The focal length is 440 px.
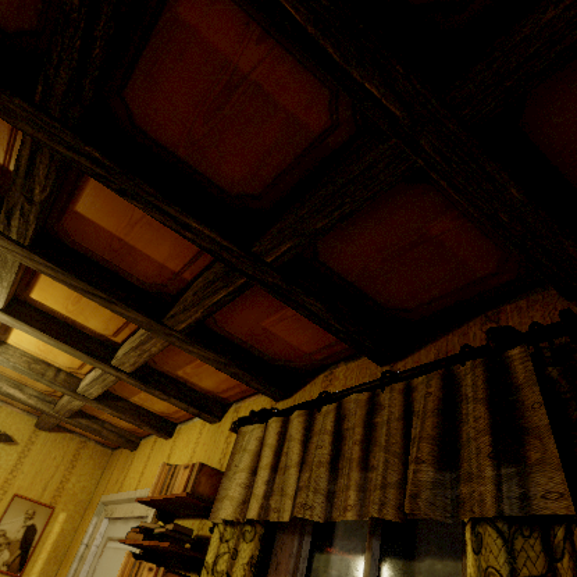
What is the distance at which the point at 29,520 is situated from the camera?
4.33 metres

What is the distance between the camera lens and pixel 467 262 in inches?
65.8

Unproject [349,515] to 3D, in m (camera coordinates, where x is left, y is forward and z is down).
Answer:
(-0.21, 1.52, 0.78)

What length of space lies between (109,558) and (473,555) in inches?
138

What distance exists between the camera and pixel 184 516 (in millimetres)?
2880

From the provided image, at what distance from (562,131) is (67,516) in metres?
5.31

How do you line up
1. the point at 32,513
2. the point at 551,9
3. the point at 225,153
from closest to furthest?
the point at 551,9
the point at 225,153
the point at 32,513

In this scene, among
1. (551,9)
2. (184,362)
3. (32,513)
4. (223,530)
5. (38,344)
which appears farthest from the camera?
(32,513)

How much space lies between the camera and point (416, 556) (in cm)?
154

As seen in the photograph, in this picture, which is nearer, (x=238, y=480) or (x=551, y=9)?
(x=551, y=9)

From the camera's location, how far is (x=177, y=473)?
274 centimetres

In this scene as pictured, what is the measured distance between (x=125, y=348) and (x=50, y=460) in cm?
288

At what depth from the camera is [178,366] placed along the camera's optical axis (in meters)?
2.94

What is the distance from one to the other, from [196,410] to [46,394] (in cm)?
184

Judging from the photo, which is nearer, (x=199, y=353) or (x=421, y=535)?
(x=421, y=535)

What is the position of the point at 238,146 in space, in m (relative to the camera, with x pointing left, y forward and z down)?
(0.17, 1.49, -0.47)

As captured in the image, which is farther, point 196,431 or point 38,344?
point 196,431

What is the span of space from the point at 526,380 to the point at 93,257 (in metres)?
1.91

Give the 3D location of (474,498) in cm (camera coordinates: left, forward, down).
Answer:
(-50, 120, 56)

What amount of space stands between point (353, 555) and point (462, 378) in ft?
2.85

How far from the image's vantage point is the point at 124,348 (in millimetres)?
2744

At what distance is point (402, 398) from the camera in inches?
64.0

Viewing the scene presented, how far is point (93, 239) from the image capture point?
2.06m
